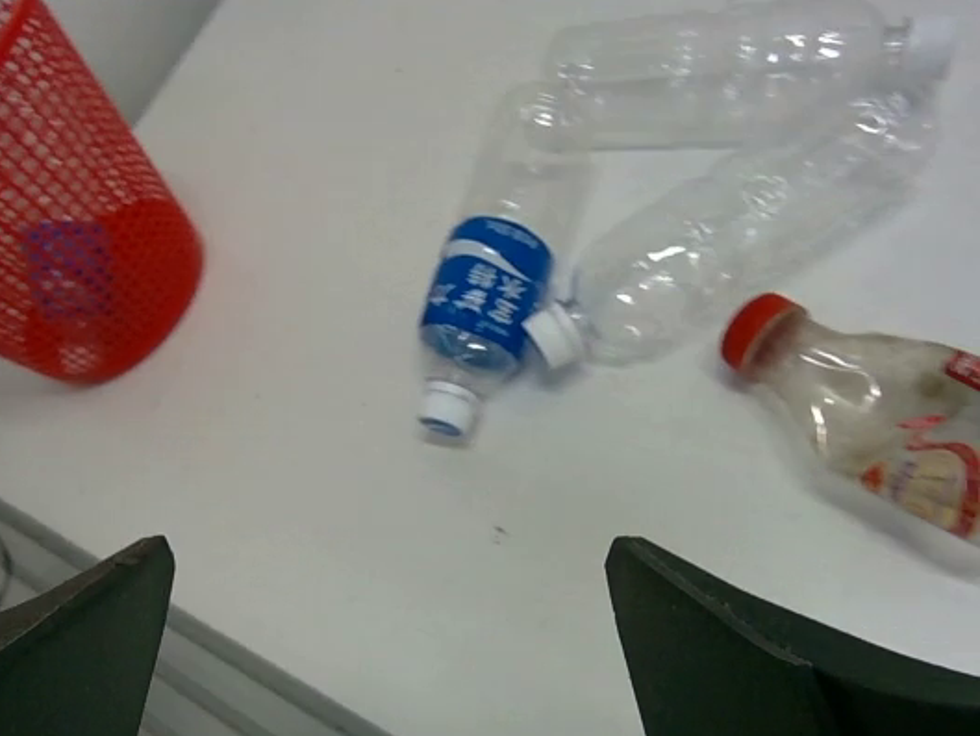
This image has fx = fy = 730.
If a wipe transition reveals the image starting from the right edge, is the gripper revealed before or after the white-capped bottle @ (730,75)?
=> after
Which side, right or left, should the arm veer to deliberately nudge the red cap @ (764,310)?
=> right
